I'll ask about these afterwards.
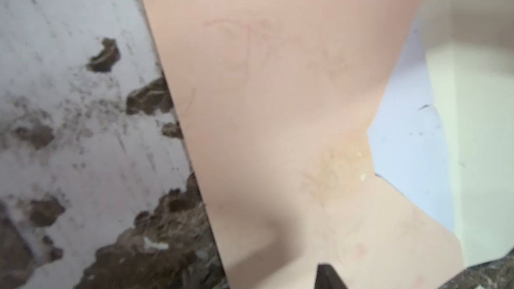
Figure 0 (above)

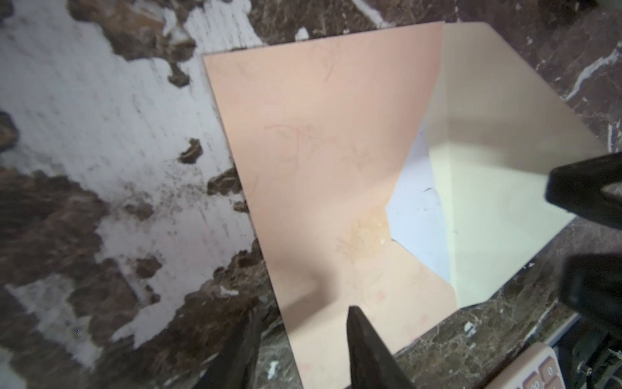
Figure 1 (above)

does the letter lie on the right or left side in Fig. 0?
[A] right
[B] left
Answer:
[A]
